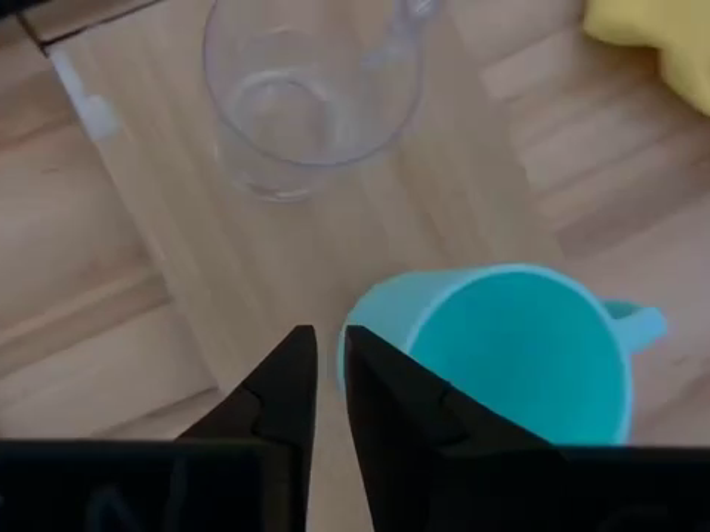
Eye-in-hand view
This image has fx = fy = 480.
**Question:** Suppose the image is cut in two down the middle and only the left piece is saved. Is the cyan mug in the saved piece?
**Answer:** no

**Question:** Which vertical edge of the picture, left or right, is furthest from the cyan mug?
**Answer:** left

